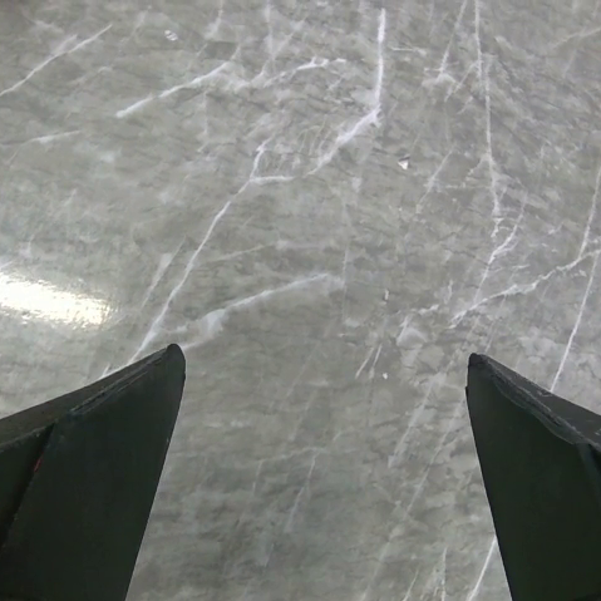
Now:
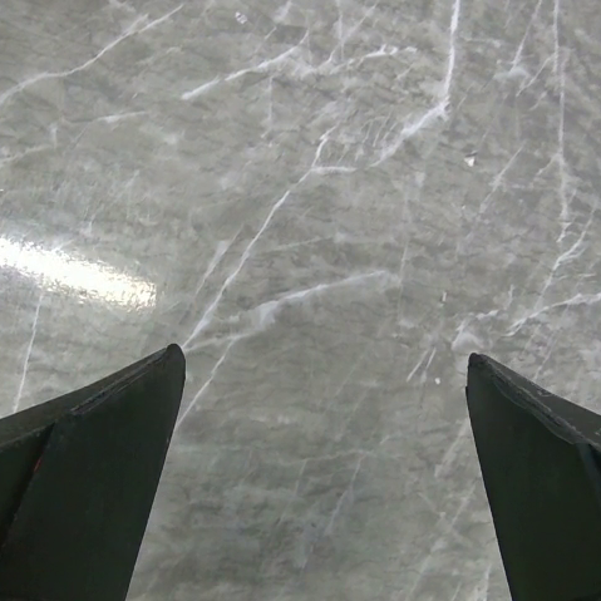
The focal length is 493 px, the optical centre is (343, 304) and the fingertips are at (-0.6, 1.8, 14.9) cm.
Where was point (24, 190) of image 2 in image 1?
out of view
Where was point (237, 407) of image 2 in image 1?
[190, 415]
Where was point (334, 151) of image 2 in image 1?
[271, 161]
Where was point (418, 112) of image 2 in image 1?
[351, 120]
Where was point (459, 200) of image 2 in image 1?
[396, 202]
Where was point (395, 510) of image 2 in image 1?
[352, 502]
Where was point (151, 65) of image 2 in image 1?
[82, 85]
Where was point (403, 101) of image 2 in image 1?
[336, 110]
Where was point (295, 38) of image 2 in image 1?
[226, 53]
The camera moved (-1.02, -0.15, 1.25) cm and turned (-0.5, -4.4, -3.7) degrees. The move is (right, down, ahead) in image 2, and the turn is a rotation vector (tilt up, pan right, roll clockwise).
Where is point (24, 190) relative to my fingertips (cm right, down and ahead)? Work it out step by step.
Same point in image 1: out of view, so can't triangulate
Depth by eye ≈ 24.1 cm
Right of the camera ≈ -15.8 cm
Down from the camera ≈ -5.7 cm
From the fingertips = (right, down, depth) − fingertips = (-15.8, -5.7, 24.1) − (-0.6, 1.8, 14.9) = (-15.2, -7.5, 9.2) cm
Would the fingertips close on that exact spot? no
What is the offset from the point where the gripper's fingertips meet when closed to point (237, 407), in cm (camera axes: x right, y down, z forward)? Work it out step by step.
Same point in image 1: (190, 415)
Lens distortion: small
Without the rotation = (190, 415) rotated by (0.5, 4.4, 3.7) degrees = (224, 400)
Disparity in x = 224 − 237 = -13 px
Pixels from centre = 224 − 343 = -119 px
Depth = (focal length × move right − pixels from centre × move ahead) ÷ disparity = (493 × (-1.02) − (-119) × 1.25) ÷ (-13) = (-502.86 − (-148.75)) ÷ (-13) = -354.11 ÷ (-13) = 27.2 cm
Right of the camera = (x − centre x) × depth ÷ focal length = (237 − 343) × 27.2 ÷ 493 = -5.8 cm
Down from the camera = (y − centre y) × depth ÷ focal length = (407 − 304) × 27.2 ÷ 493 = 5.7 cm
From the fingertips = (right, down, depth) − fingertips = (-5.8, 5.7, 27.2) − (-0.6, 1.8, 14.9) = (-5.2, 3.9, 12.3) cm
Would the fingertips close on that exact spot? no
